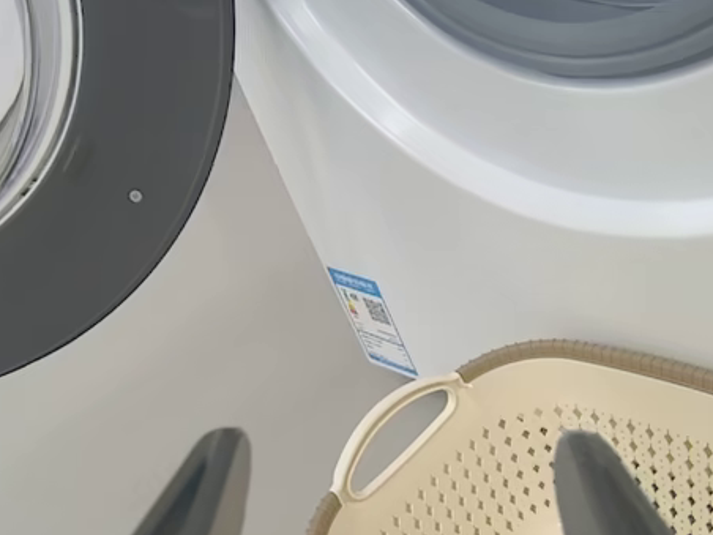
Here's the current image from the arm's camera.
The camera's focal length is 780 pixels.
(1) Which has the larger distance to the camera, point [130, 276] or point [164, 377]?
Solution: point [164, 377]
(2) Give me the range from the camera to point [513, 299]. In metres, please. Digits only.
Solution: 0.522
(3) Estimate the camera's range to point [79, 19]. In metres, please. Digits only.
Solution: 0.461
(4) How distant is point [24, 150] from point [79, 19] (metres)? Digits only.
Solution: 0.081
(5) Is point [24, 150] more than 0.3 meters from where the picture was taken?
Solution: Yes.
